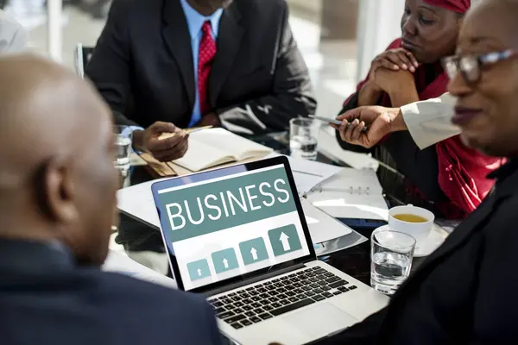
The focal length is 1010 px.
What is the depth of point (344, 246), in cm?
195.0
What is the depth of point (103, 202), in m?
1.373
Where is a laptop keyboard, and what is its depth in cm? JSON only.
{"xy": [278, 296], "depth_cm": 175.8}
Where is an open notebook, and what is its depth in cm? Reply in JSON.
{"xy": [218, 149], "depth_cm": 231.4}
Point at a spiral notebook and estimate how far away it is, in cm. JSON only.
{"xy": [351, 195], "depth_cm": 216.9}
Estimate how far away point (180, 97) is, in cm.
268.1
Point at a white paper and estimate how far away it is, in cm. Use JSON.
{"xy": [308, 172], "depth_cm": 224.3}
